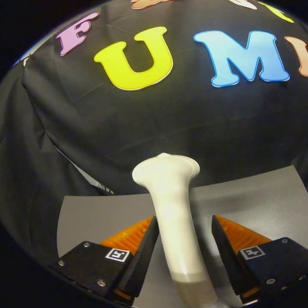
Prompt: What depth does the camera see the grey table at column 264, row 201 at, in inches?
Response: Approximately 5.4 inches

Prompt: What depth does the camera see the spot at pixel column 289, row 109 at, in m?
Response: Approximately 0.373 meters

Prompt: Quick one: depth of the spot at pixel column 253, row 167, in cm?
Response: Approximately 64.0 centimeters

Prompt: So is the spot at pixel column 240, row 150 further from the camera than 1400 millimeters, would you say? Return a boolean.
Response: False

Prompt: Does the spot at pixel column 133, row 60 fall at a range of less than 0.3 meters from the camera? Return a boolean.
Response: False

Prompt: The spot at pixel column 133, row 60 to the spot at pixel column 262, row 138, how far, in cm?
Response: Approximately 68.8 centimeters

